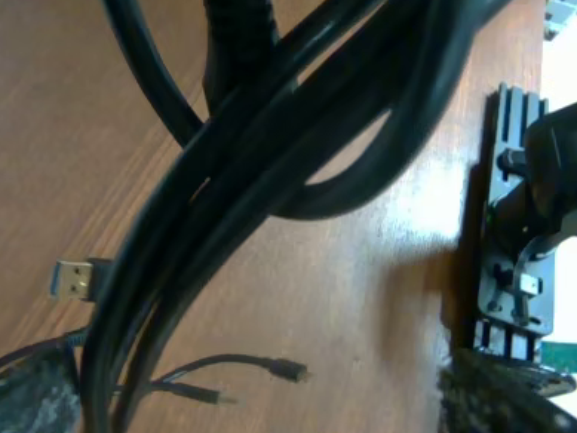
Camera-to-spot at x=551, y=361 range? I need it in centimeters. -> 137.3
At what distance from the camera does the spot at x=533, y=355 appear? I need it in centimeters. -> 42.2
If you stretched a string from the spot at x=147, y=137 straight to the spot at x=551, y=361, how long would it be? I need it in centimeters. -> 133.4
